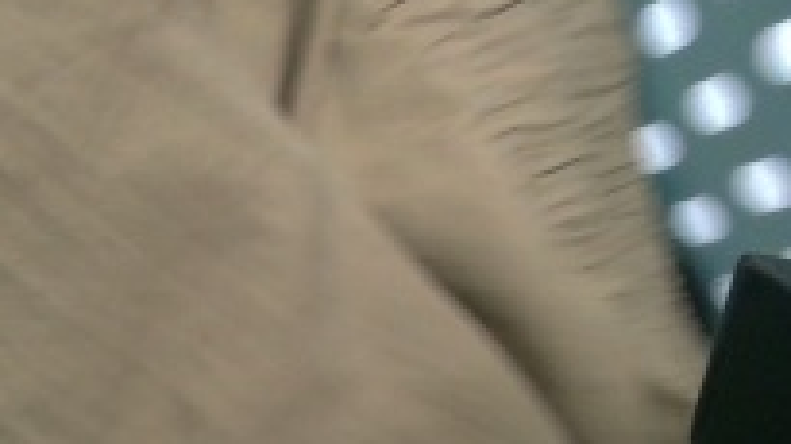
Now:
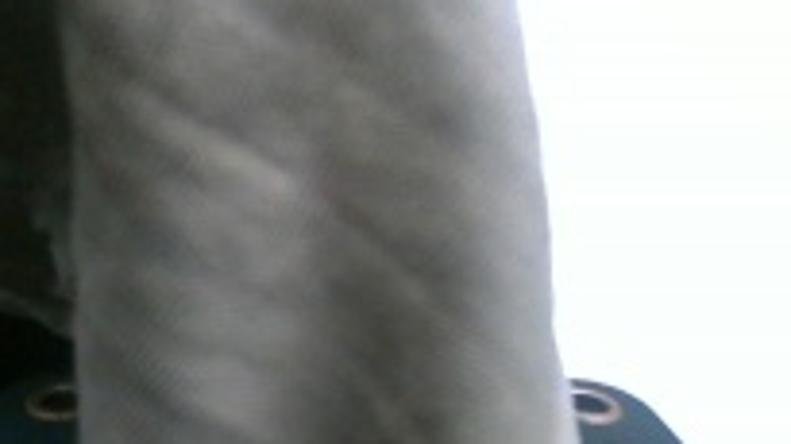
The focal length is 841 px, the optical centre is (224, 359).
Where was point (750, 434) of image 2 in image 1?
out of view
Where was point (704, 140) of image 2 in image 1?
out of view
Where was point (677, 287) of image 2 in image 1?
out of view
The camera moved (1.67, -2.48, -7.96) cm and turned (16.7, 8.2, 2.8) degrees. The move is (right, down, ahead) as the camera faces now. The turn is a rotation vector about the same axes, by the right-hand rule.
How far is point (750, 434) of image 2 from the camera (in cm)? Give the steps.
Same point in image 1: out of view, so can't triangulate
Depth by eye ≈ 29.3 cm
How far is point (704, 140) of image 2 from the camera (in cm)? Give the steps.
Same point in image 1: out of view, so can't triangulate
Depth by eye ≈ 35.7 cm
